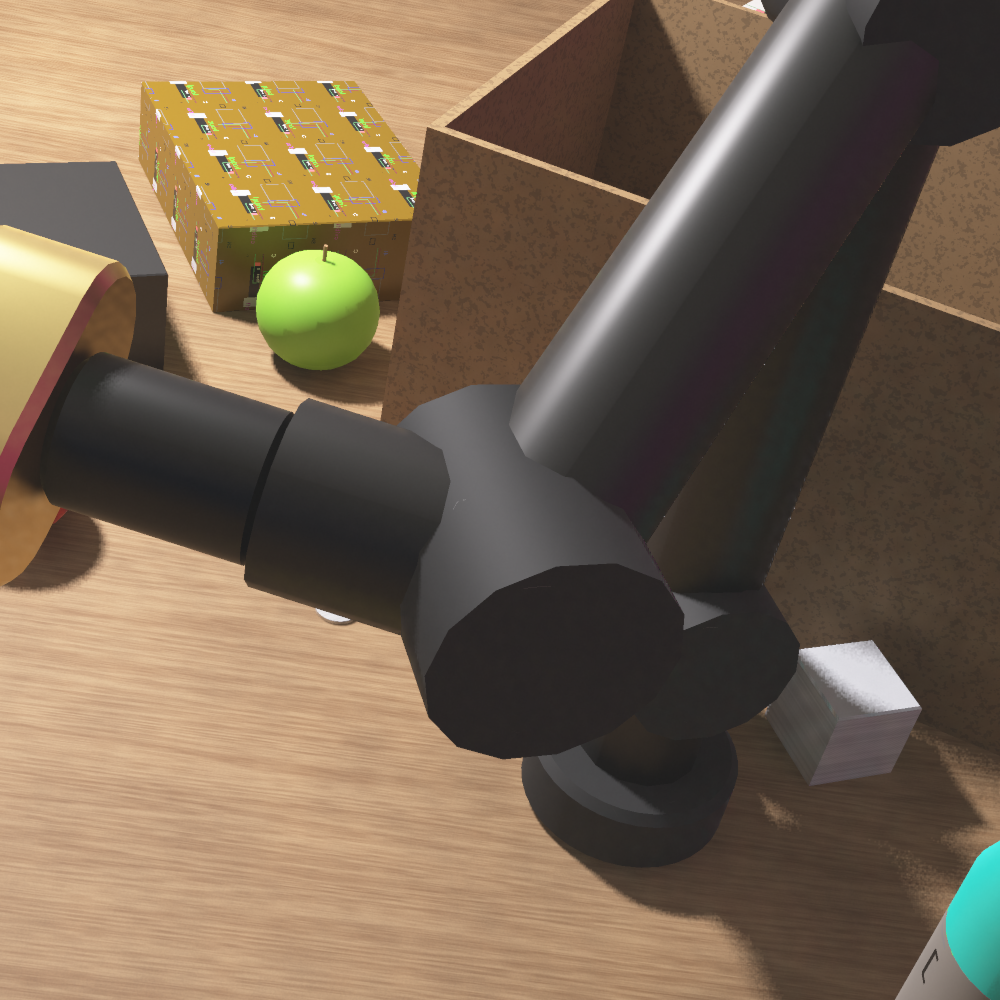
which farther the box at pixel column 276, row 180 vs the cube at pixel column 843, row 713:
The box
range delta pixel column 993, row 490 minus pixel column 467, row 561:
30.8 centimetres
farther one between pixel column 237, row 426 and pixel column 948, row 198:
Pixel column 948, row 198
